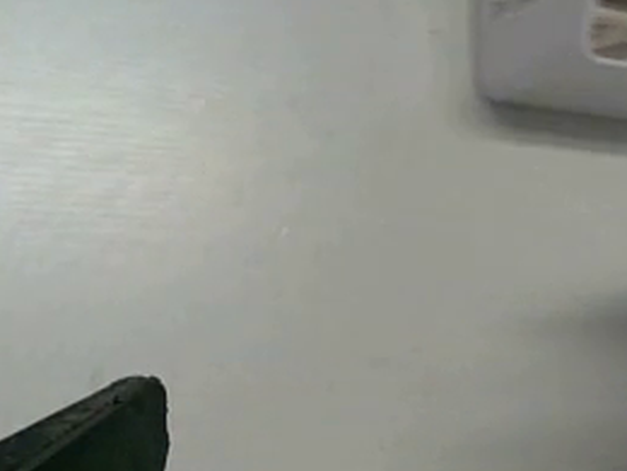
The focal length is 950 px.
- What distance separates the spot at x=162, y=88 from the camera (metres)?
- Maybe 0.339 m.
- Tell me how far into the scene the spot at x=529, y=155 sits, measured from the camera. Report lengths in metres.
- It's roughly 0.398 m from the lens.
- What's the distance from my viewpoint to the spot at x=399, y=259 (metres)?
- 0.368 m from the camera.
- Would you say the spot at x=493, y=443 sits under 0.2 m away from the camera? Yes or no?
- no
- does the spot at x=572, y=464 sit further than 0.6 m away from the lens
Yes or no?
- no
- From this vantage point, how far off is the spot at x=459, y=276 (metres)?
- Close to 0.378 m.
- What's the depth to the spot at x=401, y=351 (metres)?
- 0.365 m or so.
